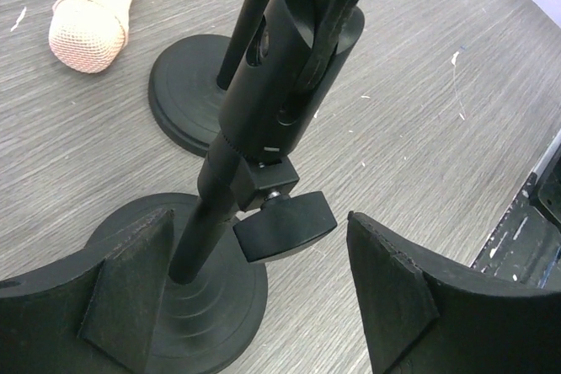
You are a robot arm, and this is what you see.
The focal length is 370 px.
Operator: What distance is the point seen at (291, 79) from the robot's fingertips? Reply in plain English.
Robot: Measured from the fingertips, the point seen at (291, 79) is 2.6 in away.
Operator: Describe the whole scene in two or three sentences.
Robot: Two dark gripper fingers reach in from the bottom of the view over a grey, wood-grained surface. Between and above them is a tilted black cylindrical object with a small block attached, along with two round black bases. A pale peach, textured object sits at the top left, and part of another black item shows at the right edge.
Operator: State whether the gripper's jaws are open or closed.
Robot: Open
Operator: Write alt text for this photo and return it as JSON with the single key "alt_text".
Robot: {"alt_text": "Open gripper fingers near a black cylindrical object with a block attached, above round black bases on a grey wood-grained surface"}
